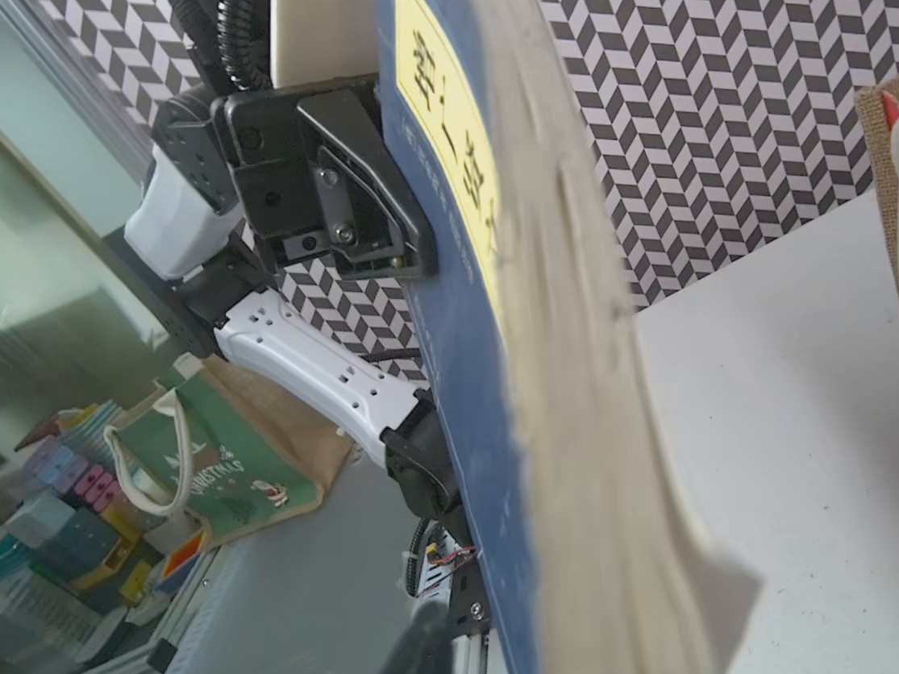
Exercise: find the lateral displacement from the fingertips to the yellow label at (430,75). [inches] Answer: left: 0.6
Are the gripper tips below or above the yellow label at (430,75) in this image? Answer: below
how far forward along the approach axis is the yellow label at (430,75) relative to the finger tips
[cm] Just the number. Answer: 5.6
